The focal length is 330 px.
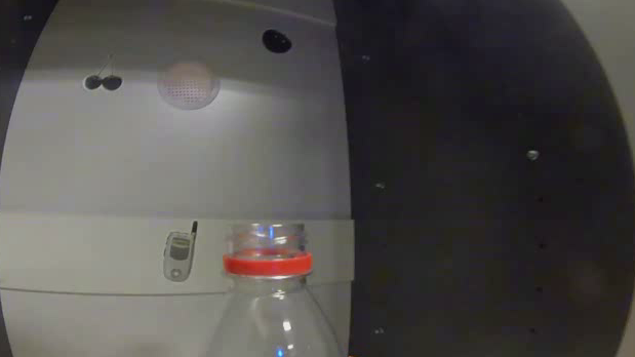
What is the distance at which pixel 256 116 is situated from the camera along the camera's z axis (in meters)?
0.32

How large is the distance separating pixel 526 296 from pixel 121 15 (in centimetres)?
45.5

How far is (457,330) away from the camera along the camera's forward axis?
0.700ft

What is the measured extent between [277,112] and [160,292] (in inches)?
8.86

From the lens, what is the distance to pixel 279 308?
9.1cm

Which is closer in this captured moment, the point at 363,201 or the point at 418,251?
the point at 418,251

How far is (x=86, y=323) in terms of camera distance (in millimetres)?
199

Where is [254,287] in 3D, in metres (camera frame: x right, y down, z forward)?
(-0.018, 0.038, 0.093)

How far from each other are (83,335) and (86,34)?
0.33 meters

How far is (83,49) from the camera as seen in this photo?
0.24 m

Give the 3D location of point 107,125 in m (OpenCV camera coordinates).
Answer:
(-0.181, -0.058, 0.242)

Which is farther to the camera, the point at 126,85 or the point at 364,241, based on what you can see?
the point at 364,241

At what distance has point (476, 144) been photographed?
0.729 ft

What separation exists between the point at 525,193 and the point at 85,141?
13.40 inches

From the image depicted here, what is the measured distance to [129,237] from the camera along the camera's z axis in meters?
0.23

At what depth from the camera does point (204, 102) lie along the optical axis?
0.29 meters

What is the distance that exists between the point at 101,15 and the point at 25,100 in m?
0.13

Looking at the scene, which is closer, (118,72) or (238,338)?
(238,338)

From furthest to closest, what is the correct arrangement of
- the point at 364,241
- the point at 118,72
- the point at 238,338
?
the point at 364,241 > the point at 118,72 > the point at 238,338

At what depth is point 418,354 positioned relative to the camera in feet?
0.79

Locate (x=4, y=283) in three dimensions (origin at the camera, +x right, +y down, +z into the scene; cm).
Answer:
(-26.0, 9.5, 16.7)

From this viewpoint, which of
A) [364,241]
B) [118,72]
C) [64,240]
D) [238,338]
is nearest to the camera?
[238,338]

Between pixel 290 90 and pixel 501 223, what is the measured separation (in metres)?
0.25
